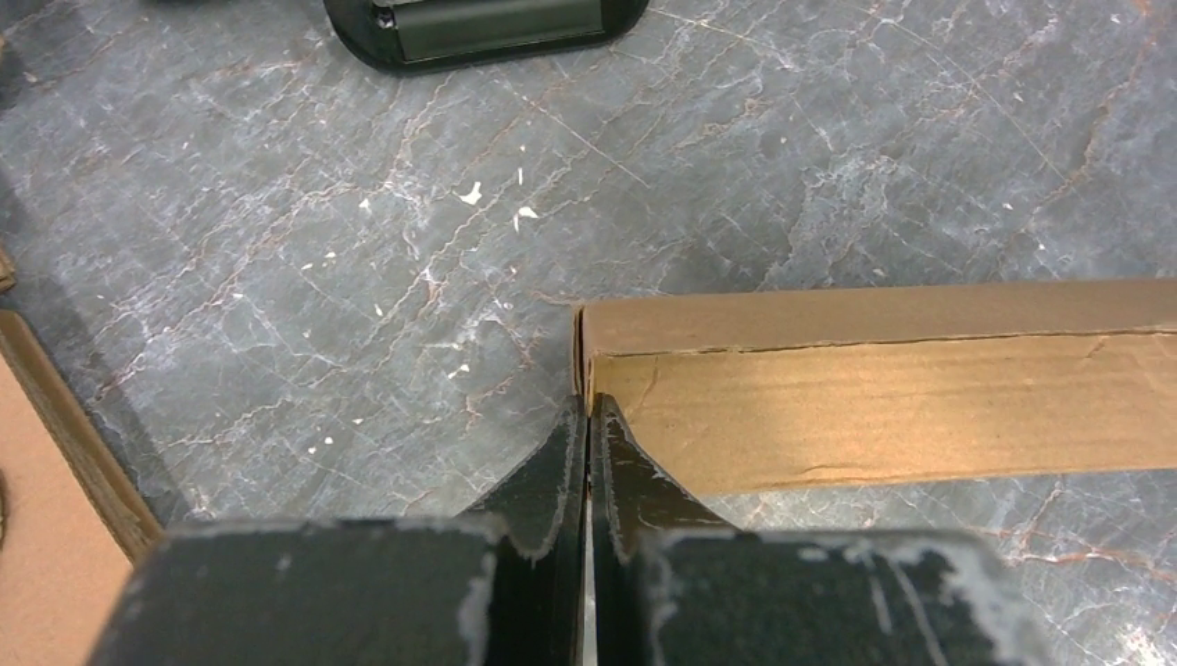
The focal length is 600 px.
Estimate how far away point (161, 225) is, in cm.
25.1
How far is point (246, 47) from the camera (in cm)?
26.7
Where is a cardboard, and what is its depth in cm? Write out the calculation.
Position in the image: (786, 389)
Edge pixels: (874, 289), (883, 481)
Size in pixels = √((883 - 874)² + (481 - 289)²) = 192 px
Physical size ≈ 5.3 cm
Depth = focal length · physical size / size in pixels = 600 · 5.3 / 192 = 16.6 cm
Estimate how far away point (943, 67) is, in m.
0.288
